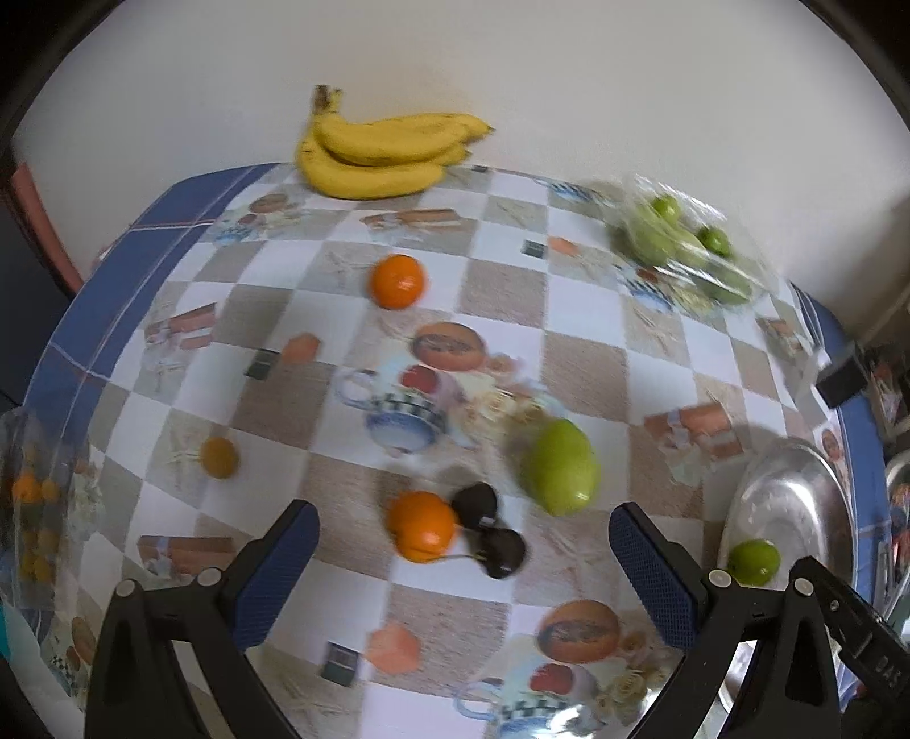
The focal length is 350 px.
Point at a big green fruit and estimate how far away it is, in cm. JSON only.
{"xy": [561, 473], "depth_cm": 16.9}
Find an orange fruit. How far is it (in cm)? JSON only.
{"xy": [396, 281], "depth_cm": 22.3}
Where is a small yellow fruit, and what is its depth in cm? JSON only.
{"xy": [219, 457], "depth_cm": 17.1}
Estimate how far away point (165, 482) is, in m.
0.175
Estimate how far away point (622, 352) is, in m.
0.245
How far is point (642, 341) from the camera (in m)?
0.252
